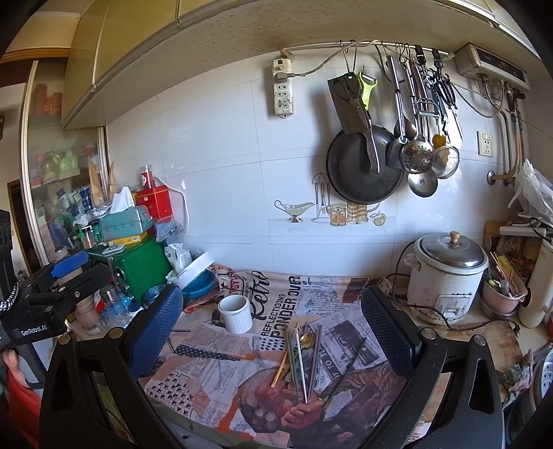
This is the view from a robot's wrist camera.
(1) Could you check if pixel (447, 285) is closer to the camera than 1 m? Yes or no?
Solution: yes
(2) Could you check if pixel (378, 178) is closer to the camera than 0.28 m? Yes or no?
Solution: no
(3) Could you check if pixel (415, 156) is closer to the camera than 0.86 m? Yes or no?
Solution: yes
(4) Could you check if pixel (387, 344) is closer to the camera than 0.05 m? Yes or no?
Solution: no
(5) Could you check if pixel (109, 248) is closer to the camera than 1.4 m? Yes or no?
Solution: yes
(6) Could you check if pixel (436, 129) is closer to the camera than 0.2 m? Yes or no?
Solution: no
